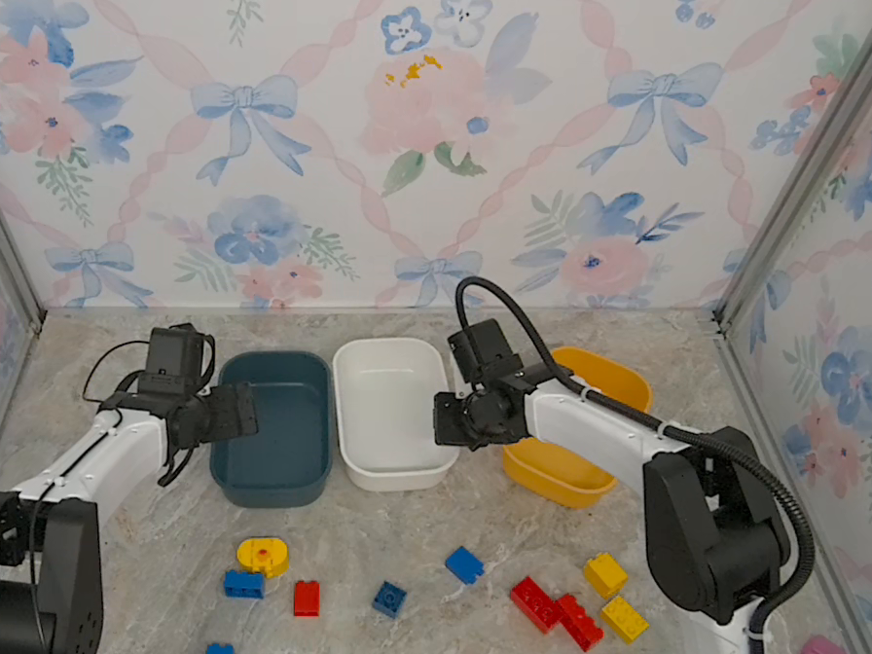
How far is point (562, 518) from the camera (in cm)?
99.6
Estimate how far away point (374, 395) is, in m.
1.115
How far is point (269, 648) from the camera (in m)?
0.879
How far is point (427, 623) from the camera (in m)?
0.900
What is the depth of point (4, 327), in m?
1.193
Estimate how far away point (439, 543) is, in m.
0.969
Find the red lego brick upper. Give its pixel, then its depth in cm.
(526, 596), 90.2 cm
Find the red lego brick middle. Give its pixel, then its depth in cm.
(572, 618), 87.0 cm
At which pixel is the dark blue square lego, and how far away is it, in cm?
(388, 600), 89.9 cm
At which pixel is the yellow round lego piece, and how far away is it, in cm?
(270, 557), 92.1 cm
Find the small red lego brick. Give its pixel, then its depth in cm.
(307, 600), 91.2 cm
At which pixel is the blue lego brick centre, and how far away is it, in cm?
(466, 566), 94.4 cm
